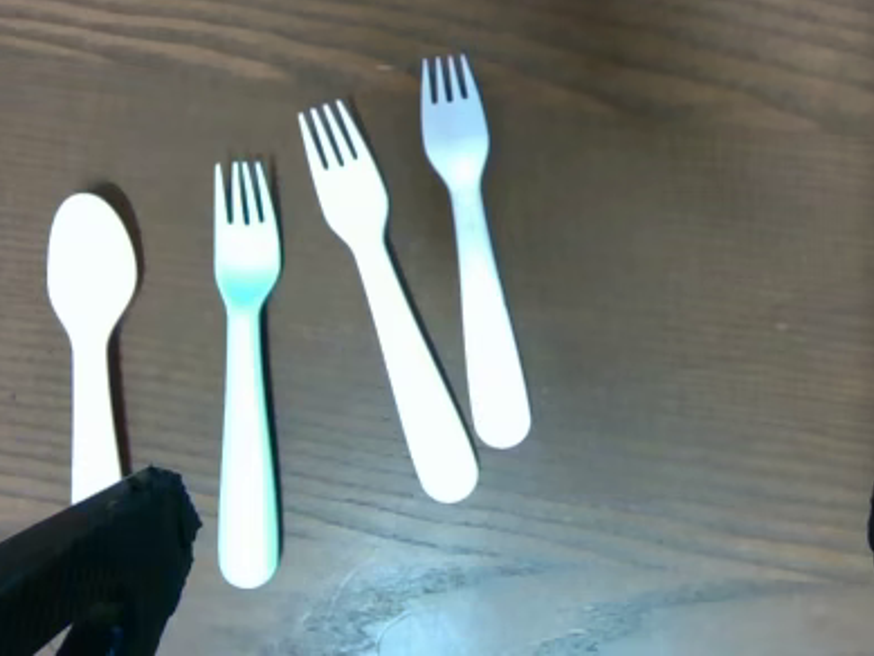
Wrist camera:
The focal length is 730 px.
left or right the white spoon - Left
